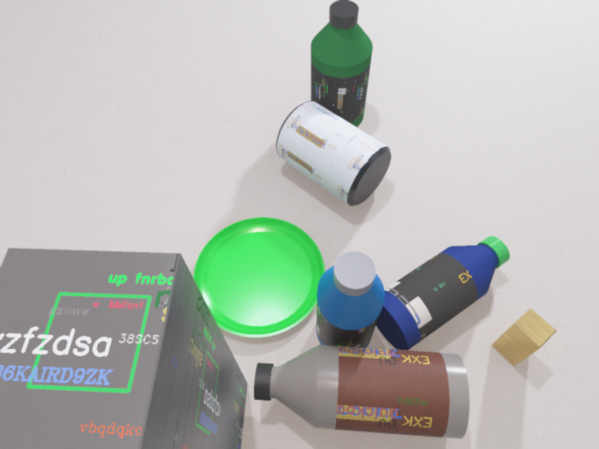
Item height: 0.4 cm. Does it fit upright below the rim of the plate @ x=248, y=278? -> Yes
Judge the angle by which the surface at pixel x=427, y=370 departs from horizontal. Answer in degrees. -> 18
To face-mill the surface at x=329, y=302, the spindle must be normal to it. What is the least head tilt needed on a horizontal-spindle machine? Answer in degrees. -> 28
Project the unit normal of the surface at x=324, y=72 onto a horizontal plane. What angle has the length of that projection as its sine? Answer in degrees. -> 90
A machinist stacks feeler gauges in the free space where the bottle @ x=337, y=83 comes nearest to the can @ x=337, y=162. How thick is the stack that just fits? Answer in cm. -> 0.9
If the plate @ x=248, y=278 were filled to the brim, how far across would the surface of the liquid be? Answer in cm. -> 12.9
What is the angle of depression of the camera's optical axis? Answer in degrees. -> 59
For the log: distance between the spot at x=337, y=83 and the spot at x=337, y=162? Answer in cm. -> 10.0
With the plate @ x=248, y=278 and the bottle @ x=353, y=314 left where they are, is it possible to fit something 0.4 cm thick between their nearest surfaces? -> Yes
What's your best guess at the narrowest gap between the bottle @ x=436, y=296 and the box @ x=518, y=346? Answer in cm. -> 3.4
